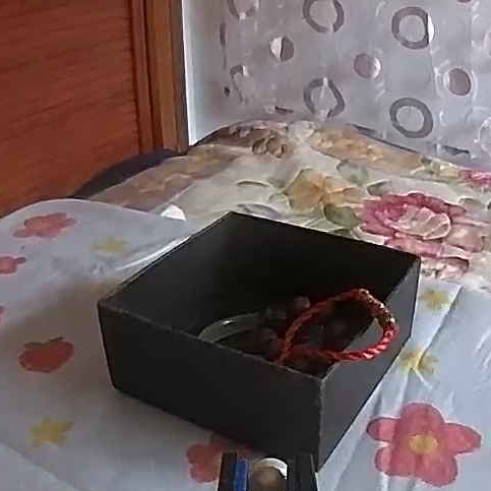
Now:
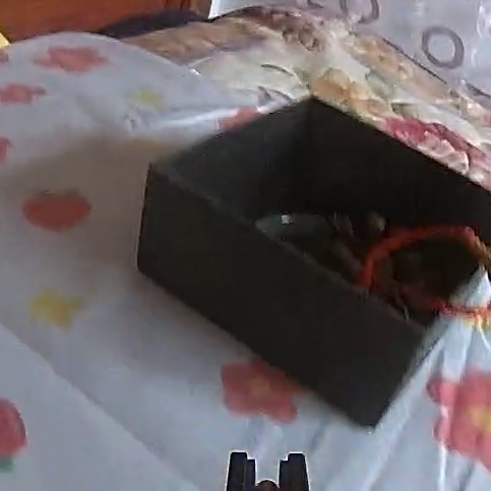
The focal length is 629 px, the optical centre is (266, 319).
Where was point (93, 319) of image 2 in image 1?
[82, 434]
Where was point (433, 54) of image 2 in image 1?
[404, 127]
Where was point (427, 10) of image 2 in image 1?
[387, 87]
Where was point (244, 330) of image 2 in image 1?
[200, 417]
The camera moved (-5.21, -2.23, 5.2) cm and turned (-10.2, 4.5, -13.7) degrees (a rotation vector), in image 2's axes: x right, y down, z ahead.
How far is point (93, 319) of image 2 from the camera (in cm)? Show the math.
In image 1: (82, 434)
Lens distortion: too large to triangulate
Depth: about 25.3 cm
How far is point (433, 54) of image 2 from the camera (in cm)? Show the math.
In image 1: (404, 127)
Lens distortion: too large to triangulate
Depth: about 196.0 cm
